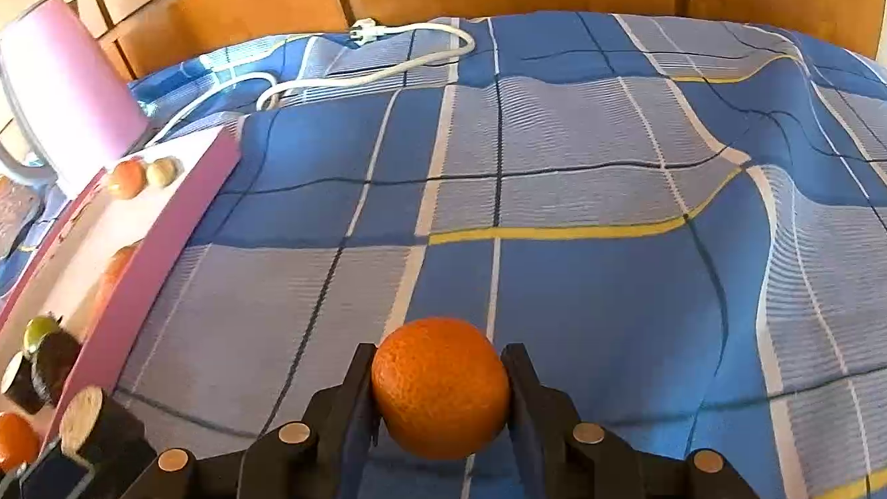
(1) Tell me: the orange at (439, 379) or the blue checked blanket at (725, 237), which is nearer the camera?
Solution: orange
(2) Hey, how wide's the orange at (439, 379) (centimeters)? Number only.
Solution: 3.2
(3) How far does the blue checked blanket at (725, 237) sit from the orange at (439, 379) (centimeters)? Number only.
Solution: 14.0
